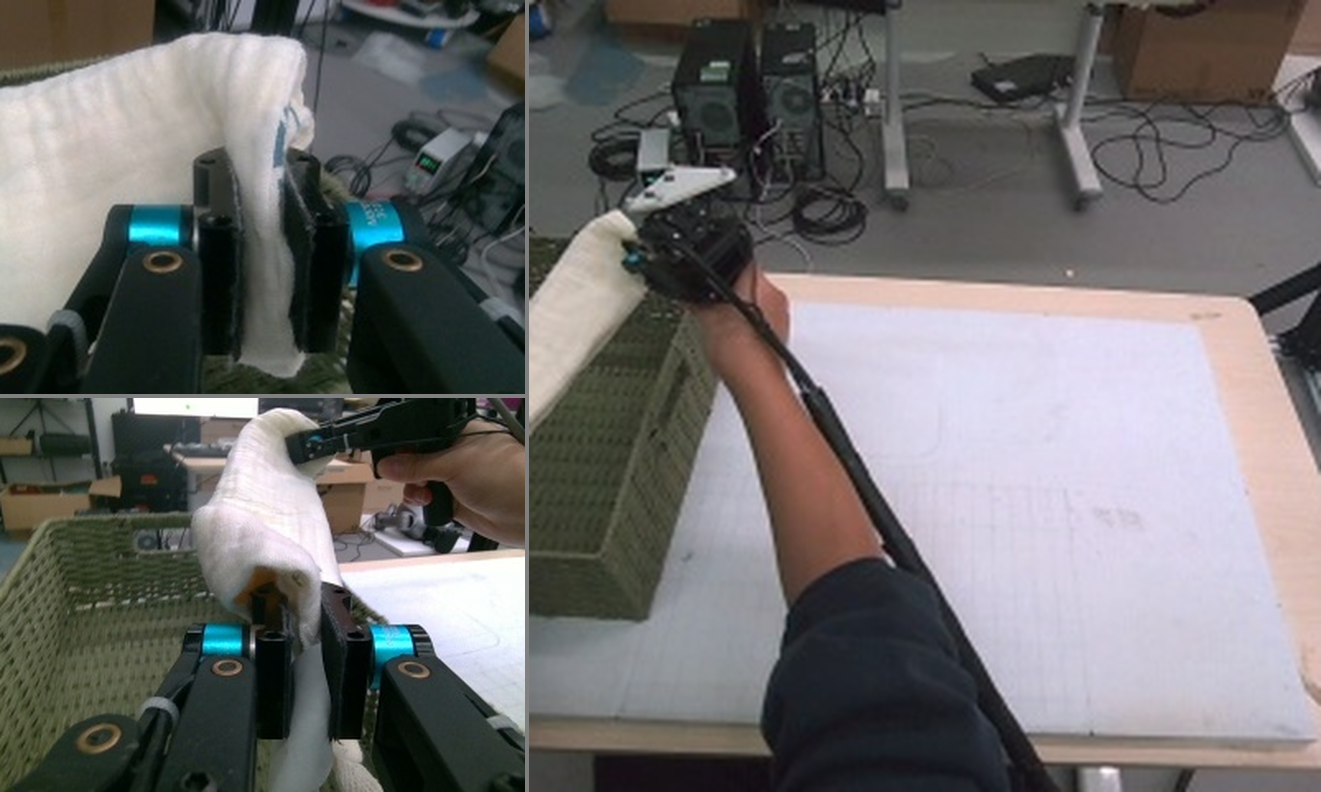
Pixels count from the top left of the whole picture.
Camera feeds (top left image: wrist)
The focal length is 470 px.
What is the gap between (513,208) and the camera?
1.420 meters

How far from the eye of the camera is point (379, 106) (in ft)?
6.576

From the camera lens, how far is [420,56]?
7.962 feet

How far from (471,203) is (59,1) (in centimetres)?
148.0

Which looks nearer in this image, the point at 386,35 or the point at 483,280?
the point at 483,280

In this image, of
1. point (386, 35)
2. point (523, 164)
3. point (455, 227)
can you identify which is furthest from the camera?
point (386, 35)

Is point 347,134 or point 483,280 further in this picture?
point 347,134

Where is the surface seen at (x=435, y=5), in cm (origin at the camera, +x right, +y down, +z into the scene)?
(88.1, -98.6, 247.0)

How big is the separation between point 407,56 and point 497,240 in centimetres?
119.4

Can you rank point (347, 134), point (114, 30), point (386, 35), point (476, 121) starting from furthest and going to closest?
point (386, 35) → point (476, 121) → point (347, 134) → point (114, 30)

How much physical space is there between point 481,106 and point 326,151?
2.906 feet

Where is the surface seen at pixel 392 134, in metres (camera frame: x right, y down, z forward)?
(0.487, -0.240, 1.842)

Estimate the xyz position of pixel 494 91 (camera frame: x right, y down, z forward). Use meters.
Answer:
(1.070, -0.497, 2.303)

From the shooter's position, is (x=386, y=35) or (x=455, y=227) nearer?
(x=455, y=227)

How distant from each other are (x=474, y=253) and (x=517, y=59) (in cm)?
121.9

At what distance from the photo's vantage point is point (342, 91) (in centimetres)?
204.0

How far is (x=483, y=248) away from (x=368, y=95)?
85.7 centimetres

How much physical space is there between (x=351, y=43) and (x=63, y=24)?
1440 millimetres

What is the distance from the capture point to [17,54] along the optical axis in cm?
152.6

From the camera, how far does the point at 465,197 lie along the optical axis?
1506 millimetres

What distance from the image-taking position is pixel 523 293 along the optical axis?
1.356 metres

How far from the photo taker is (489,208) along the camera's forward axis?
1470 mm

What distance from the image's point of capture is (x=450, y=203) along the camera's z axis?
1.528 meters
